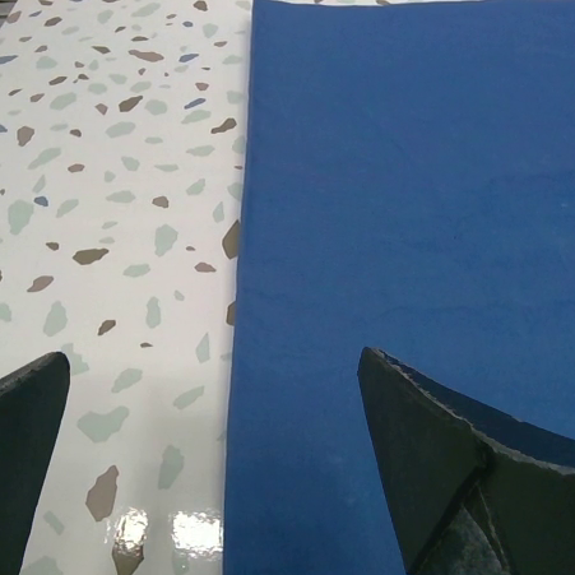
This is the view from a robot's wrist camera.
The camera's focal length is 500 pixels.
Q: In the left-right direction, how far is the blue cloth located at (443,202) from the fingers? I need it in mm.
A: right: 118
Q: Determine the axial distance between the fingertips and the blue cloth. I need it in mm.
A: 130
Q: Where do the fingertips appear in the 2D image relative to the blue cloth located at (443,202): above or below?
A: below
